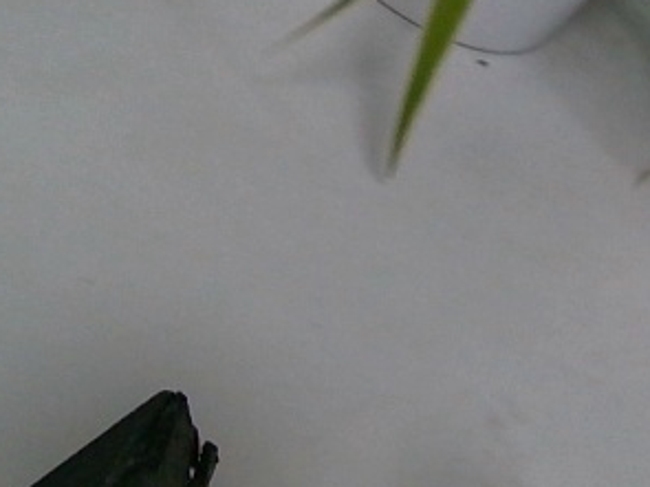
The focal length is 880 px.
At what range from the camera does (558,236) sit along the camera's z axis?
0.338 m

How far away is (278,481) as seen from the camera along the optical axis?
0.223 metres

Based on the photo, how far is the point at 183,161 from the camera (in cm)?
28.0

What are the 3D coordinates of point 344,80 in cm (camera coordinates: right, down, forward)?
(0.9, -6.2, 34.2)

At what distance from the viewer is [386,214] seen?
0.303m

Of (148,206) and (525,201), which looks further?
(525,201)

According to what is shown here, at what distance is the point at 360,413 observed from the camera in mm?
246

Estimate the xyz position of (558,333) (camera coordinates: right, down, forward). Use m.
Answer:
(0.082, 0.032, 0.302)

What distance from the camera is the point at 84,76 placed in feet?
0.939

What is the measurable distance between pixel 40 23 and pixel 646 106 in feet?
0.959

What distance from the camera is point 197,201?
271 mm

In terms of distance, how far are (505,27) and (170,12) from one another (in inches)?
5.82

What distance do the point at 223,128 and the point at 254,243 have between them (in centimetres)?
4.8

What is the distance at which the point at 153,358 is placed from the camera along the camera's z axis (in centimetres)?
23.1

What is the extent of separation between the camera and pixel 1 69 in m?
0.273

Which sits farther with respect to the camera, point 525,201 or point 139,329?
point 525,201

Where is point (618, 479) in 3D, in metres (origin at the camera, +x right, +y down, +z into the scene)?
(0.094, 0.076, 0.270)

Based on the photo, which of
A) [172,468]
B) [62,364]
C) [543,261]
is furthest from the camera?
[543,261]

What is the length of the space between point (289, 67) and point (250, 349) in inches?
5.05

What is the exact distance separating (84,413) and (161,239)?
6.0cm

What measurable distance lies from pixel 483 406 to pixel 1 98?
0.166 meters

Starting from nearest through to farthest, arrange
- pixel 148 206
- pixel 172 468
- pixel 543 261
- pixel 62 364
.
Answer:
pixel 172 468 → pixel 62 364 → pixel 148 206 → pixel 543 261
